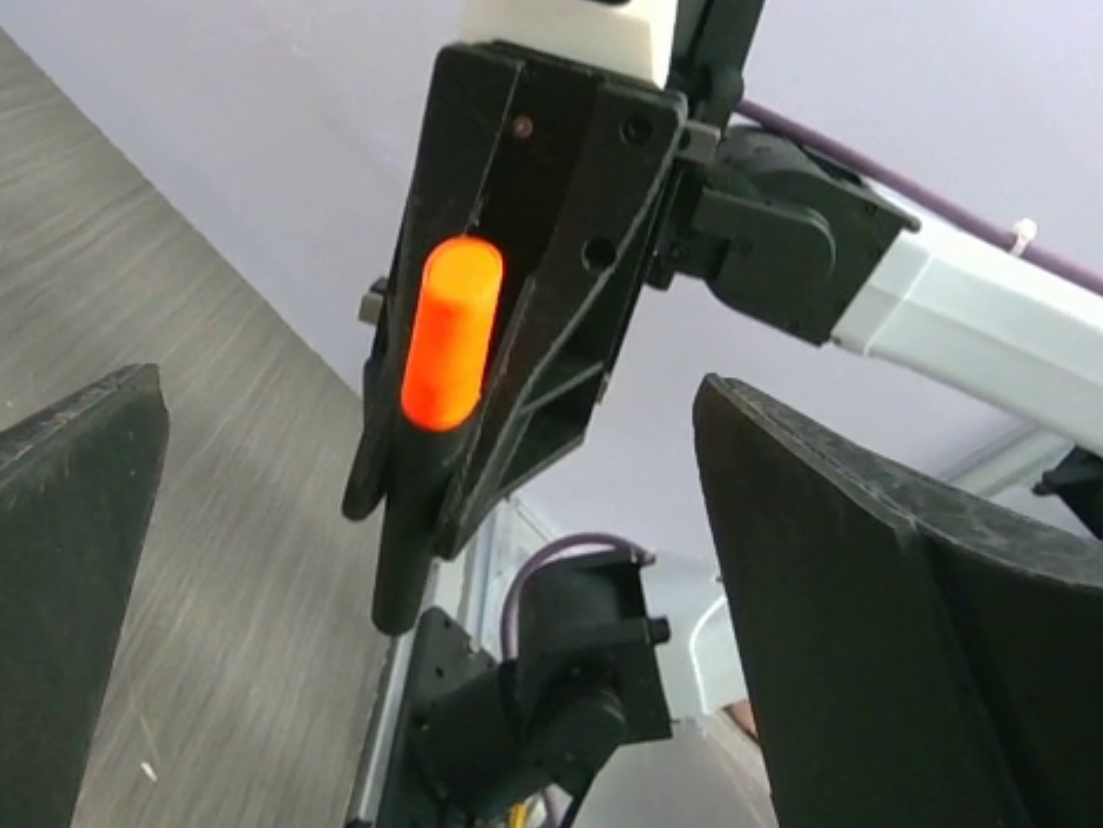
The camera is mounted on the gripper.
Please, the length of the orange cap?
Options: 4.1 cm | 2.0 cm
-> 4.1 cm
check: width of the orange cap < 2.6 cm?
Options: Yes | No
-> Yes
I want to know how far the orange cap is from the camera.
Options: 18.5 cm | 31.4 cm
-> 18.5 cm
